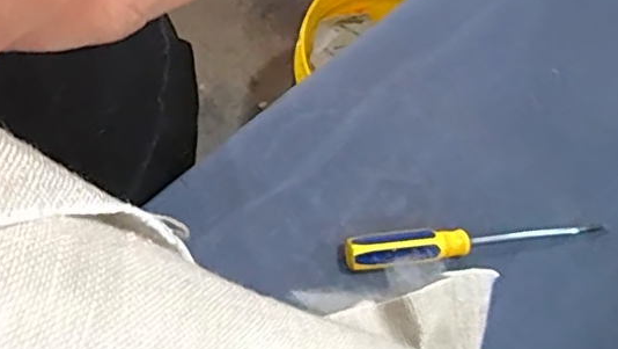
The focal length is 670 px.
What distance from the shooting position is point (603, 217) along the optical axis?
2.222 feet

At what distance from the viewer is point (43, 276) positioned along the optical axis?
0.13 m

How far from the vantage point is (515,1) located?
0.75 meters

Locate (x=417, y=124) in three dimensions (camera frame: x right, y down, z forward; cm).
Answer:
(10.7, -5.3, 69.0)

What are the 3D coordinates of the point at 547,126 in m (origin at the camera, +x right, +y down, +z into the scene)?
(0.240, -0.052, 0.705)

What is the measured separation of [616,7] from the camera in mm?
744

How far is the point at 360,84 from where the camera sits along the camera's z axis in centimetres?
69.0

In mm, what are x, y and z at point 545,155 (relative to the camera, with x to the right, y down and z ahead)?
(233, -23, 696)

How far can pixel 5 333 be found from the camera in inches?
4.66

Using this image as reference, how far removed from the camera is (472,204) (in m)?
0.67

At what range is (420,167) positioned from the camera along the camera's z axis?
0.67 m

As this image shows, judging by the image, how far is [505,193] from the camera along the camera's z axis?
678 mm
